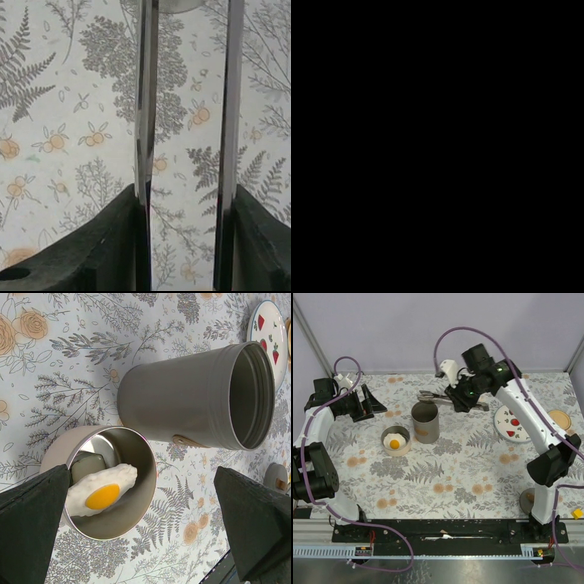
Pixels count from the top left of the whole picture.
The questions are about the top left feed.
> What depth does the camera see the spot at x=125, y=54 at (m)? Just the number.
0.377
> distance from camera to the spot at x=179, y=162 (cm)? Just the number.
39.6
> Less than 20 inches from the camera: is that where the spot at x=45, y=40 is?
yep
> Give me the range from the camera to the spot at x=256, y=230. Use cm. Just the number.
9.8
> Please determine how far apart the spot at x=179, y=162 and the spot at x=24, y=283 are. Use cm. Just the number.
33.0
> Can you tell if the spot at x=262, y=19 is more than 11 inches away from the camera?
yep
